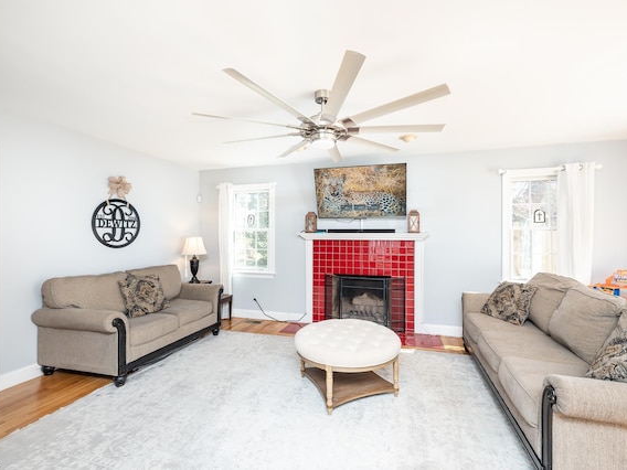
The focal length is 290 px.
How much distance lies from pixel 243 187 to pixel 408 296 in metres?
2.99

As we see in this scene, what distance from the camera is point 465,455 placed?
1.70 metres

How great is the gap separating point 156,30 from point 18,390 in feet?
10.1

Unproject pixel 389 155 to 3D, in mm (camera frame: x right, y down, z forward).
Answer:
(1042, -1095, 3966)

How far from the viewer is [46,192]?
2.91 m

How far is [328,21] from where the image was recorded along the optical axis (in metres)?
1.47

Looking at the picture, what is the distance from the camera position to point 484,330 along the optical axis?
8.36 feet

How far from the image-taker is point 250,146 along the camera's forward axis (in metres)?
3.54

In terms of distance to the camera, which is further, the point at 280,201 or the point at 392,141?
the point at 280,201

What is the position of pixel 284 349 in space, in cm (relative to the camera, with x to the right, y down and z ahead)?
(-33, 131, 336)

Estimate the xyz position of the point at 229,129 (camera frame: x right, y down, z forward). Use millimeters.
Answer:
(-849, -1068, 2982)

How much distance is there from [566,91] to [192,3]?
256cm

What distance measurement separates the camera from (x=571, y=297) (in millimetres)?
2244

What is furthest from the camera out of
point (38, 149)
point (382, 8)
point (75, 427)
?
point (38, 149)

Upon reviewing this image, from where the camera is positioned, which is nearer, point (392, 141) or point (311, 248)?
point (392, 141)

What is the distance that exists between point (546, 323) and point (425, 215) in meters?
1.86

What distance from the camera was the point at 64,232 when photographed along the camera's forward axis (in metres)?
3.05

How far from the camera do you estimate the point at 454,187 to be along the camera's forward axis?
381cm

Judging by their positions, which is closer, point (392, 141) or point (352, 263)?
point (392, 141)

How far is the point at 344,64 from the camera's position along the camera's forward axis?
4.31 feet

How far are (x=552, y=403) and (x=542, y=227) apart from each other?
2.91m

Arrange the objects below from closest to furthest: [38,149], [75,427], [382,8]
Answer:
[382,8] < [75,427] < [38,149]

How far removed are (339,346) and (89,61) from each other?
2.57 meters
